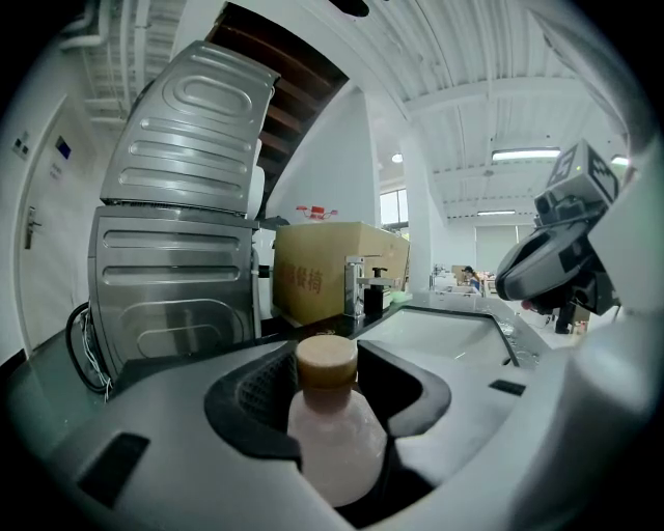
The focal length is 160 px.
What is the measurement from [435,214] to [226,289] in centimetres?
524.0

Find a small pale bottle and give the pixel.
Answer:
[333,441]

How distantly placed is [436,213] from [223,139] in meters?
5.321

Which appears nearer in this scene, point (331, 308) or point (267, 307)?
point (331, 308)

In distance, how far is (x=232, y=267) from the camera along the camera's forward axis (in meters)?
0.458

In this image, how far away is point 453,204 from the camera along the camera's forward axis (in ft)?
12.997

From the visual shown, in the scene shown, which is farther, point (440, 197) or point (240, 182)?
point (440, 197)

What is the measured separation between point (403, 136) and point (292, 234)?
209.8 cm

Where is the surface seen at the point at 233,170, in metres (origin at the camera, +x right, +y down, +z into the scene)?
(-0.329, -0.320, 0.434)

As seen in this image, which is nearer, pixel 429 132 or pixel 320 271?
pixel 320 271

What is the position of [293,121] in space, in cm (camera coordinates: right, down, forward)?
(-39.5, -149.9, 127.6)

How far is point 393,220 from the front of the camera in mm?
4457

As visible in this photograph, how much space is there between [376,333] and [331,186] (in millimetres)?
1320

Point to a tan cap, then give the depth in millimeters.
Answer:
(326, 359), 72 millimeters

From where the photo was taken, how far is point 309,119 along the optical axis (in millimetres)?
1315

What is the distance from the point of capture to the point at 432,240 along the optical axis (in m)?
1.543

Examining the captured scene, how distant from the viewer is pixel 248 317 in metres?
0.496

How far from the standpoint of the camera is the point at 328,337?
0.093m

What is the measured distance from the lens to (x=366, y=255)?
20.79 inches
